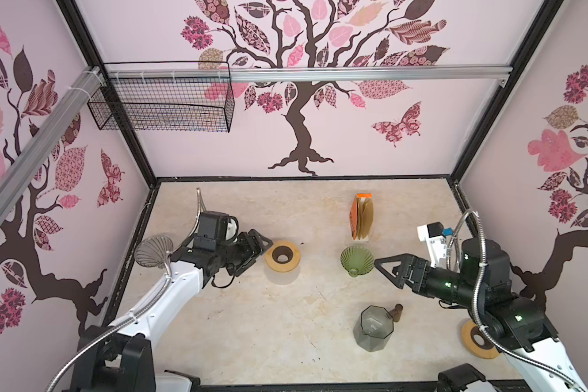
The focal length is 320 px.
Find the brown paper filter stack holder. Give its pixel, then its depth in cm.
(362, 208), 104.5 cm
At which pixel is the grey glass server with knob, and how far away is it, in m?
(374, 327), 0.920 m
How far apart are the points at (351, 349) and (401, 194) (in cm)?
60.2
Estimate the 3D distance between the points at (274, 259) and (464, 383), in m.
0.51
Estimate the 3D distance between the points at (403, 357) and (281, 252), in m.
0.42
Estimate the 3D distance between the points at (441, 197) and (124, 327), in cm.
109.9
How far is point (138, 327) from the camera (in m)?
0.45
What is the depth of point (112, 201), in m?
1.01
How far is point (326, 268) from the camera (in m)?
1.00
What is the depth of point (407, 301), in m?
0.93
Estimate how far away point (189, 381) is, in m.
0.65
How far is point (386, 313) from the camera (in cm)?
81.0
